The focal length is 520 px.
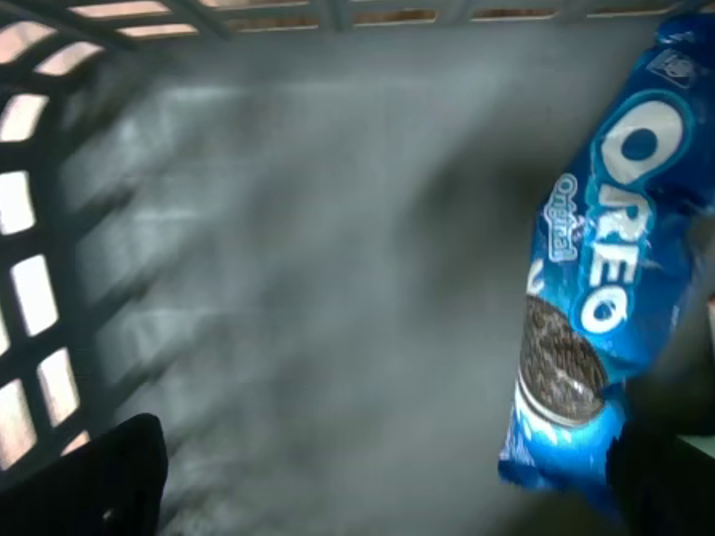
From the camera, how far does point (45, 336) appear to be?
0.184 meters

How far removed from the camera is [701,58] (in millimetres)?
155

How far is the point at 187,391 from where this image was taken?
21.8 centimetres

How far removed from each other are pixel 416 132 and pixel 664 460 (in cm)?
13.6

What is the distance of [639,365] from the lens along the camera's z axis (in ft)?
0.562

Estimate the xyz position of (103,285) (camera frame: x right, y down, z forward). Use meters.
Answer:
(-0.096, 0.007, 0.202)

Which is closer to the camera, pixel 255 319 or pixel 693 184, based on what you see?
pixel 693 184

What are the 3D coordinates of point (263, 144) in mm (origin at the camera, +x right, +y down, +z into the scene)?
(-33, -44, 187)

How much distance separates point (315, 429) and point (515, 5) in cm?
17.3

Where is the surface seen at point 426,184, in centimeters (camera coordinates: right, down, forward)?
(2.5, -3.1, 19.0)

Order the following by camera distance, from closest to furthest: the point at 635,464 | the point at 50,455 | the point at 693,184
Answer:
the point at 635,464, the point at 693,184, the point at 50,455

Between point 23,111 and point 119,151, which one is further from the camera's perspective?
point 119,151

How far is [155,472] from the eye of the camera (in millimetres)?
96

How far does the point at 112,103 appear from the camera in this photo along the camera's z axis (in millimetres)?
181

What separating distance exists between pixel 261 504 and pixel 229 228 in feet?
0.408

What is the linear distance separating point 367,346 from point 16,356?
11.9cm

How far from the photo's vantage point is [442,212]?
193mm

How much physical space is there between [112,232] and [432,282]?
121mm

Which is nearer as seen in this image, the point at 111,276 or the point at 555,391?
the point at 555,391

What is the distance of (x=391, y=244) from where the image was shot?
197 mm

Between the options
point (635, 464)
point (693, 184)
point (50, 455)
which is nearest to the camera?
point (635, 464)

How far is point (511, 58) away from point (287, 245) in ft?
0.342

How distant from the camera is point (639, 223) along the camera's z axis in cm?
16.3
